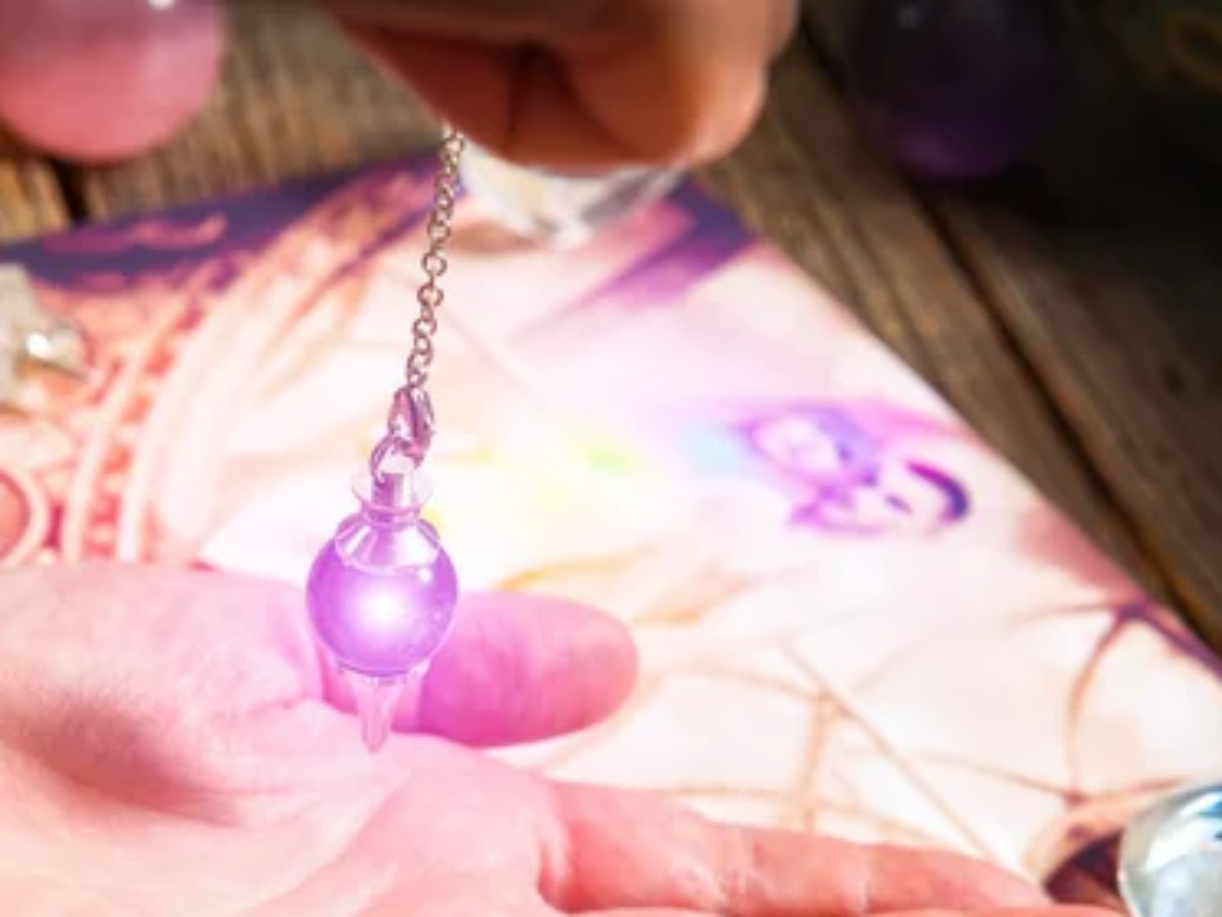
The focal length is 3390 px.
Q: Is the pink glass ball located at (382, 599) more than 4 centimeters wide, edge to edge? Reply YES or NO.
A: NO.
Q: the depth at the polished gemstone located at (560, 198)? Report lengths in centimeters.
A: 55.7 centimeters.
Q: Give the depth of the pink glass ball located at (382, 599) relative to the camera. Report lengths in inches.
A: 16.4 inches.
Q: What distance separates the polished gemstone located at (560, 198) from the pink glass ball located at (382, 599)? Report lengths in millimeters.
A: 159 millimeters.
